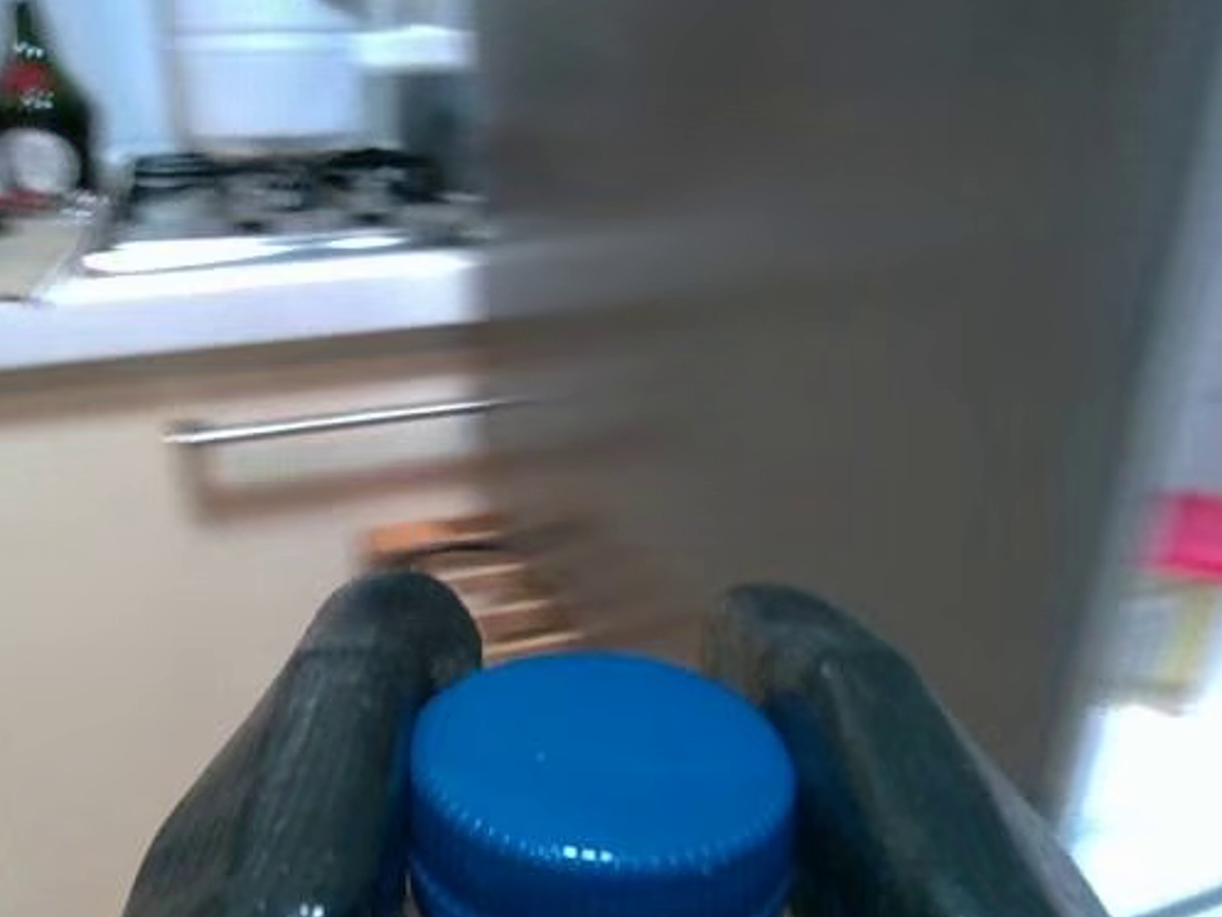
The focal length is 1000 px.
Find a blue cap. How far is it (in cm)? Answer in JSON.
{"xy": [606, 797], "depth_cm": 6.7}
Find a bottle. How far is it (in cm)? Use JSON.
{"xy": [38, 104], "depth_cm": 84.3}
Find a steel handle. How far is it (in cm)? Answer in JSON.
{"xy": [190, 433], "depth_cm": 56.9}
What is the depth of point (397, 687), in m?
0.07
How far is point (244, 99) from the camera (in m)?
0.81
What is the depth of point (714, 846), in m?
0.06
